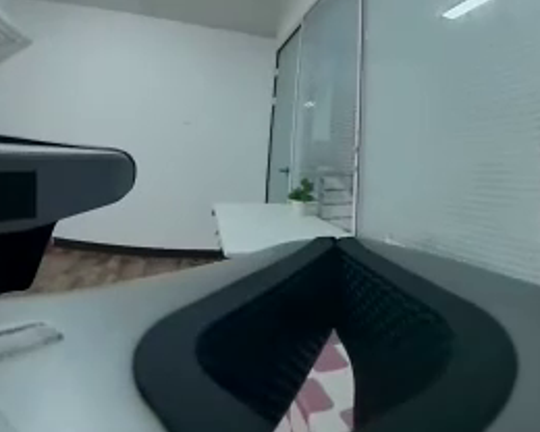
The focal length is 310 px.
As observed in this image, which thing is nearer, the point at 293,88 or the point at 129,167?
the point at 129,167

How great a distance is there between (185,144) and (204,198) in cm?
53.5

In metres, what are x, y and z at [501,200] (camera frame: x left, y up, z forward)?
(-0.580, -0.001, 0.686)

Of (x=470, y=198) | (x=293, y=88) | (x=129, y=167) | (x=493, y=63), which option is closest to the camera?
(x=129, y=167)

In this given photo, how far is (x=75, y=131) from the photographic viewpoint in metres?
2.801

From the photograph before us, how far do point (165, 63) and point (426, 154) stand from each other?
8.948 feet

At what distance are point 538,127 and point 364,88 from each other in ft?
2.928

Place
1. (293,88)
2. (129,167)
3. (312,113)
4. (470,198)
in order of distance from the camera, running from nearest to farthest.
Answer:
(129,167)
(470,198)
(312,113)
(293,88)

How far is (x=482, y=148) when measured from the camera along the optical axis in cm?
71.8

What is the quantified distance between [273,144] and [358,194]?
1741 mm

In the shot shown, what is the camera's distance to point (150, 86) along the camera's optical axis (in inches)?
111.59

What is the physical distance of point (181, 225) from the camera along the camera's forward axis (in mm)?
3106

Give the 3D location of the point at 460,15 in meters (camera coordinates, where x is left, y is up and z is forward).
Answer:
(-0.569, 0.576, 0.693)

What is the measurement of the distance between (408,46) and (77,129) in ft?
9.719

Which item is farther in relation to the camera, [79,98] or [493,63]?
[79,98]

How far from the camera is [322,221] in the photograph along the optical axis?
174.7cm

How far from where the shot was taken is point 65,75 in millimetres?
2681

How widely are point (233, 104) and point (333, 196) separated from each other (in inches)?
70.03

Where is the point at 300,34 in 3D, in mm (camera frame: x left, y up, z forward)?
(-194, 1426, 2222)

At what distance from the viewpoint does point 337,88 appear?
1.582m

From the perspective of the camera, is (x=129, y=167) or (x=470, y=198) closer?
(x=129, y=167)

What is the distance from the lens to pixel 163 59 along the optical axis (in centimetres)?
280.1

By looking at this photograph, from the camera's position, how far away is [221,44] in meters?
2.863
